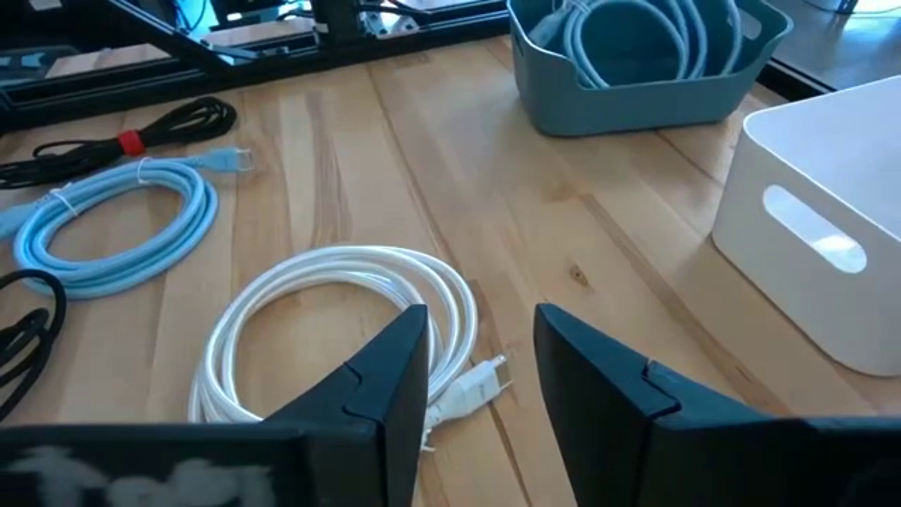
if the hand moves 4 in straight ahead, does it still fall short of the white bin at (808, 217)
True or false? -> true
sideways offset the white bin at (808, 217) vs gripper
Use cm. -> Just about 17.9 cm to the right.
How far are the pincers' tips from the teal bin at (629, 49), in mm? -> Close to 441 mm.
